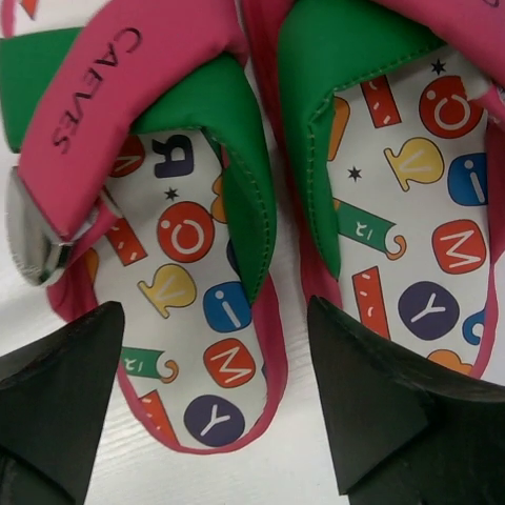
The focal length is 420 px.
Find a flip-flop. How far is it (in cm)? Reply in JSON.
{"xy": [141, 205], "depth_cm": 17.9}
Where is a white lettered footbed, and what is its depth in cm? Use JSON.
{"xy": [406, 157], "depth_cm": 17.2}
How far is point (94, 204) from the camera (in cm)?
14.4
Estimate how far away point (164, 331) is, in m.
0.180
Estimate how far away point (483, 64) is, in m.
0.118
